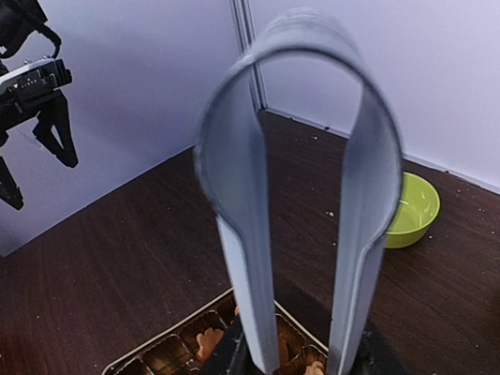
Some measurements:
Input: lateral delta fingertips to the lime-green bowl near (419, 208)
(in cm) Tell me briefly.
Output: Laterally, the lime-green bowl near (419, 208) lies away from the gripper tips by 15.1 cm right.
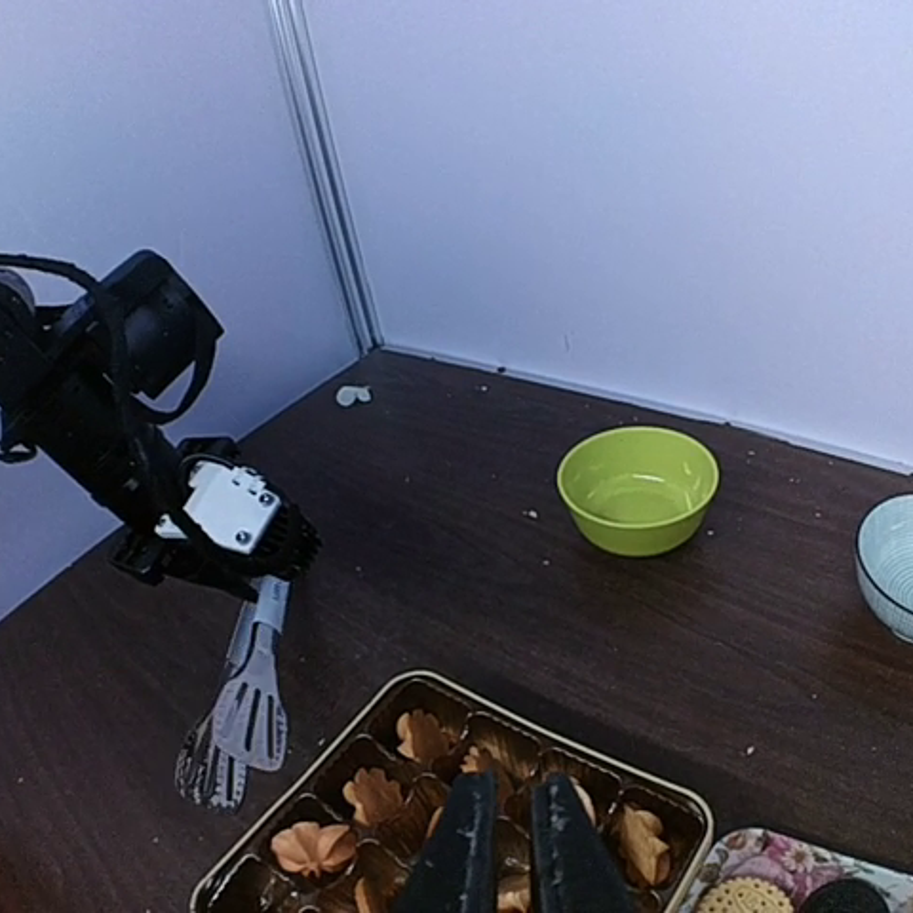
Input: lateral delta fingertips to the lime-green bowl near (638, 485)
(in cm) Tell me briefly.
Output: Laterally, the lime-green bowl near (638, 485) lies away from the gripper tips by 10.1 cm right.
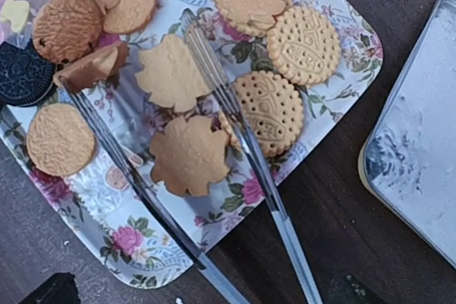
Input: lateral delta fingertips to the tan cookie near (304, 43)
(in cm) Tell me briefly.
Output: Laterally, the tan cookie near (304, 43) lies away from the gripper tips by 6.0 cm right.
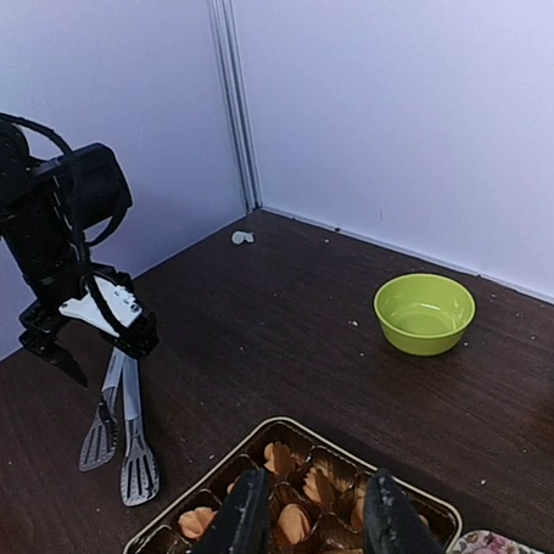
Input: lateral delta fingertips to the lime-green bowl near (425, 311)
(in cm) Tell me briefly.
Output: Laterally, the lime-green bowl near (425, 311) lies away from the gripper tips by 13.9 cm right.
